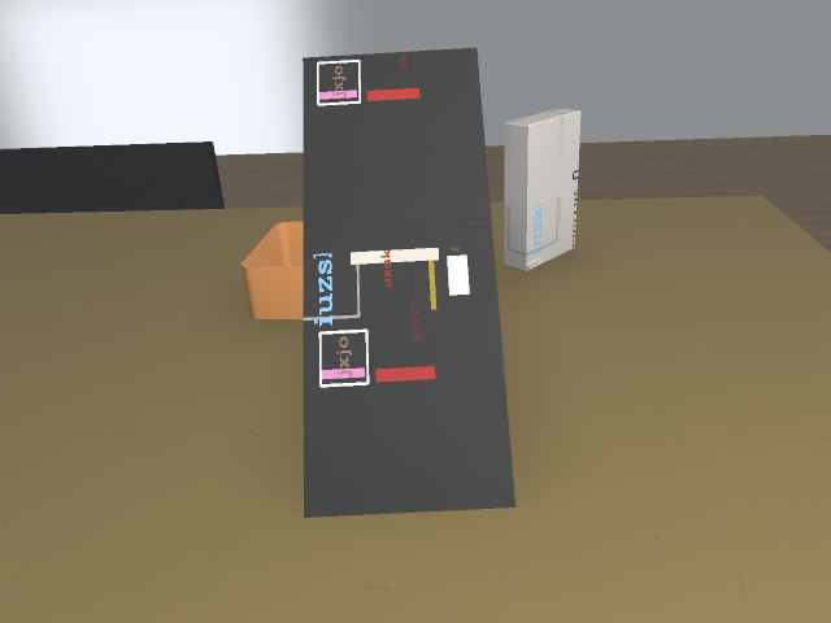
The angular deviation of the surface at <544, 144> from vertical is 0°.
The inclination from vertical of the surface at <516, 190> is 0°.
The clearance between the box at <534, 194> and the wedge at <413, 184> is 8.8cm.
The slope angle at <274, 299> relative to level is 90°.
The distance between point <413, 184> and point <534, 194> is 14.9cm.
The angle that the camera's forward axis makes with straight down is 65°.
